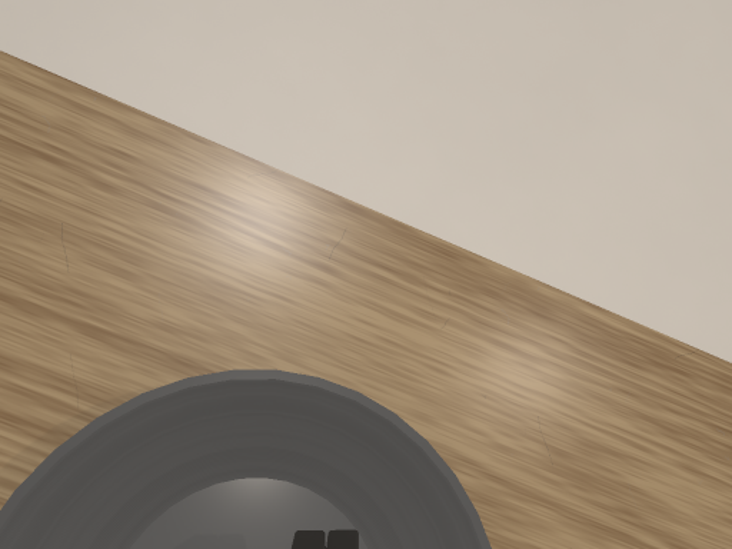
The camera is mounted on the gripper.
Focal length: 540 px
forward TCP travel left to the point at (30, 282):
5.0 cm
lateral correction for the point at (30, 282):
left
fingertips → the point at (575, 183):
18.5 cm
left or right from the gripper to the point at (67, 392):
left
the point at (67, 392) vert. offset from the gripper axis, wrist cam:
3.0 cm up
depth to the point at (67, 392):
18.4 cm
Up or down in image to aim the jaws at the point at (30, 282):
up
